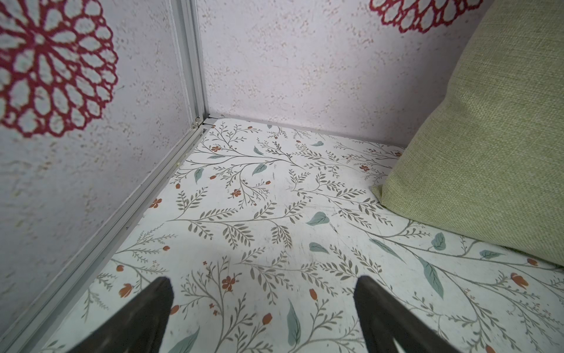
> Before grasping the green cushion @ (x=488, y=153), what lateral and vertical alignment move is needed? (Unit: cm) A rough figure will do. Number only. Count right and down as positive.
(20, -2)
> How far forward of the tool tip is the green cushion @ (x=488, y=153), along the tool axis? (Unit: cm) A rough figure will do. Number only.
10
